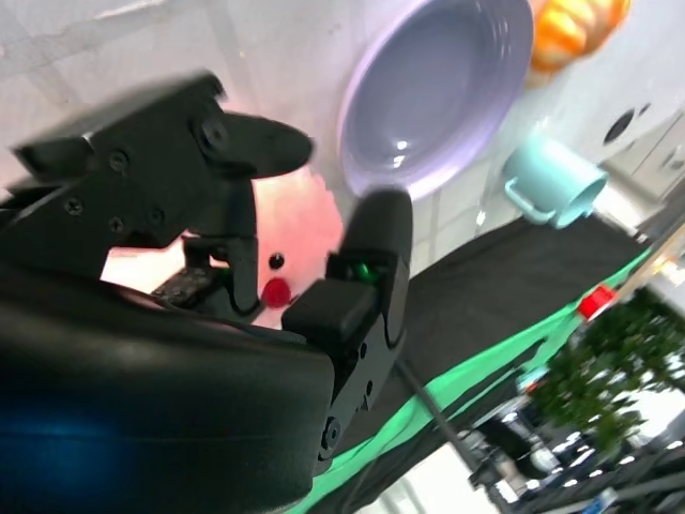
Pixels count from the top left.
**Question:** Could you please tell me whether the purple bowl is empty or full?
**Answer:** Empty

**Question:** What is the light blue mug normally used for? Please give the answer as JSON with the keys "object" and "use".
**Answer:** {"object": "light blue mug", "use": "holding drinks"}

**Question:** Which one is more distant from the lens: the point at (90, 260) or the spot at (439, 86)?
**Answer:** the spot at (439, 86)

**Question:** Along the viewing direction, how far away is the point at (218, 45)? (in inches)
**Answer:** approx. 8.8 inches

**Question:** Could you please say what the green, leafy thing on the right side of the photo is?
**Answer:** A plant

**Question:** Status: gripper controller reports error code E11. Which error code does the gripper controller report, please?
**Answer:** E11

